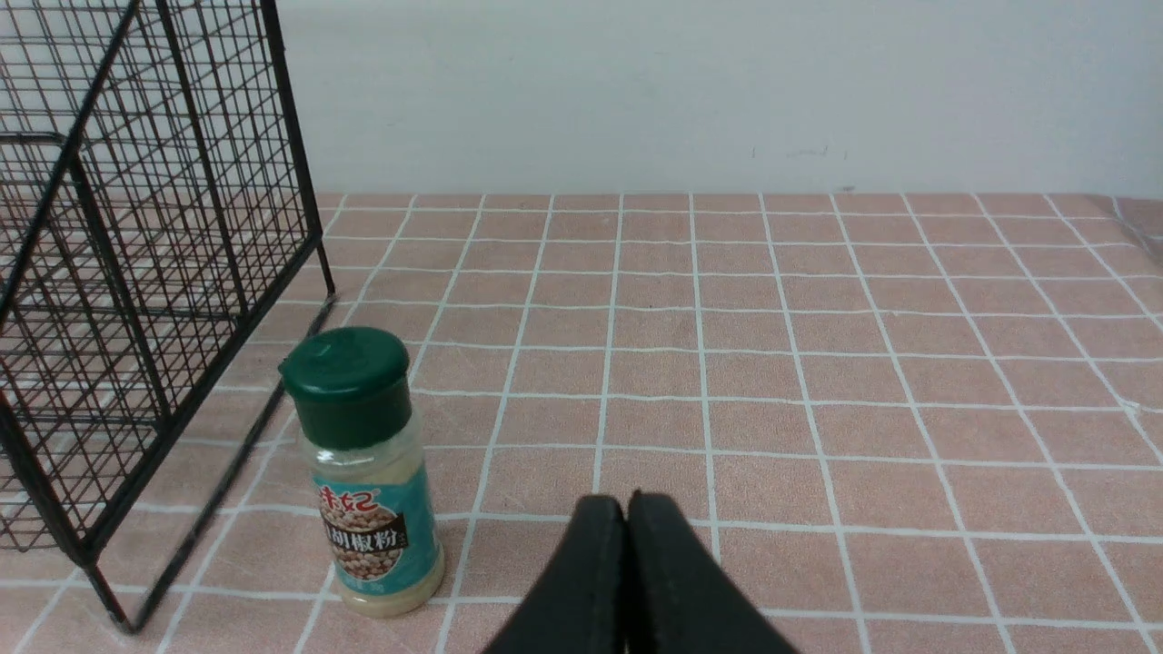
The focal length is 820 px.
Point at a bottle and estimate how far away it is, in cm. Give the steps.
Position in the image: (345, 369)
Edge pixels: (316, 485), (423, 456)
Apparent size = √((423 - 316)² + (485 - 456)²) = 111 px
Actual size ≈ 3.5 cm
Distance from the camera = focal length × actual size / apparent size = 820 × 3.5 / 111 = 25.9 cm
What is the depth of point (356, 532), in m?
0.271
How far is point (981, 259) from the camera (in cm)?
50.5
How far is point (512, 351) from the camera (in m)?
0.439
